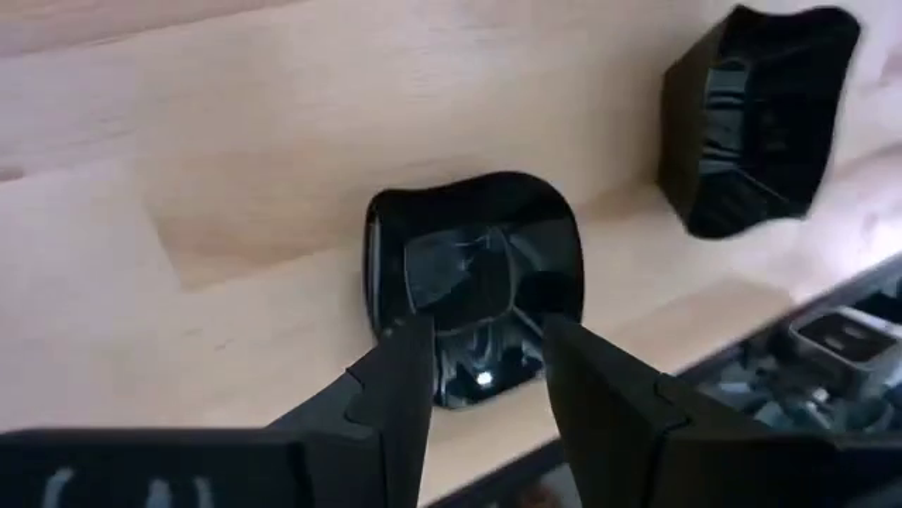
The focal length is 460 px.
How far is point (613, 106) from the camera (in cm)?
18.9
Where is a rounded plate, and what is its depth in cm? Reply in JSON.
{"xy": [472, 275], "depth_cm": 15.1}
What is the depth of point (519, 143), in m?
0.175
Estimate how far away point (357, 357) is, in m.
0.175
